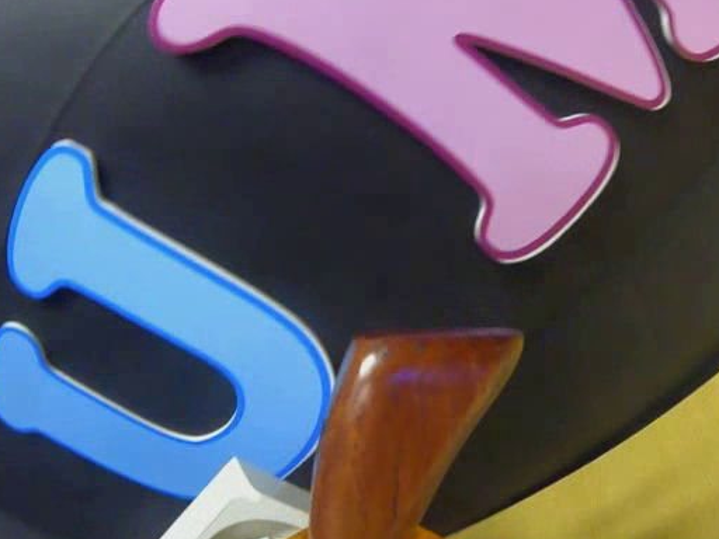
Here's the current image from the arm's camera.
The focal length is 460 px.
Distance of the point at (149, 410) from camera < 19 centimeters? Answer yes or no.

no

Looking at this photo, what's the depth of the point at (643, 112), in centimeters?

25.6 centimeters

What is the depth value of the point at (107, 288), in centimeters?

27.8 centimeters

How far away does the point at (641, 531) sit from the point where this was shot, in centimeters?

34.0 centimeters

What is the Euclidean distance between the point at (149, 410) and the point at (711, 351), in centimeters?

58.2 centimeters

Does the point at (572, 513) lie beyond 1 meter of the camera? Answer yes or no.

no

